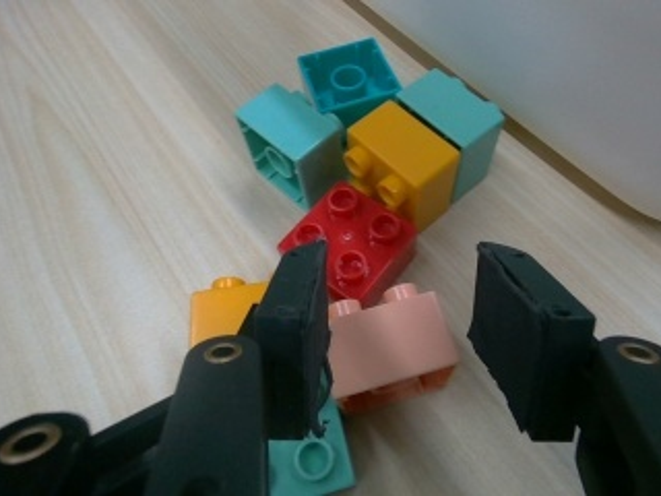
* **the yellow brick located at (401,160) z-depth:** 13 cm
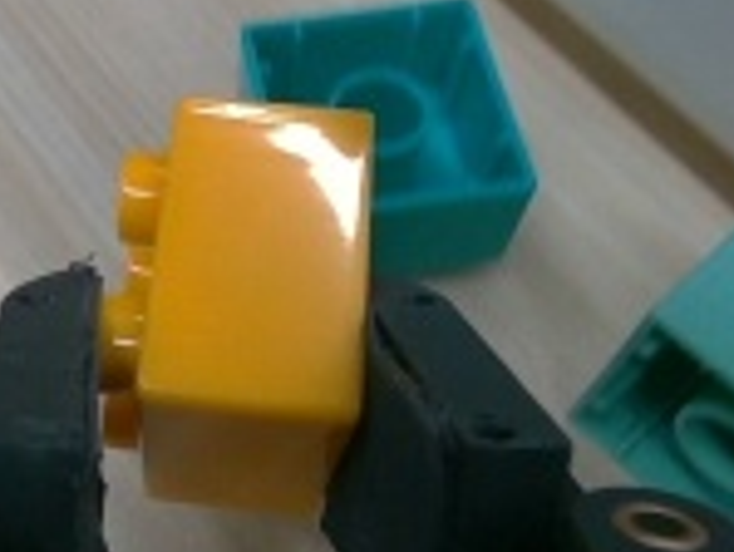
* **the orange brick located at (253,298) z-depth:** 9 cm
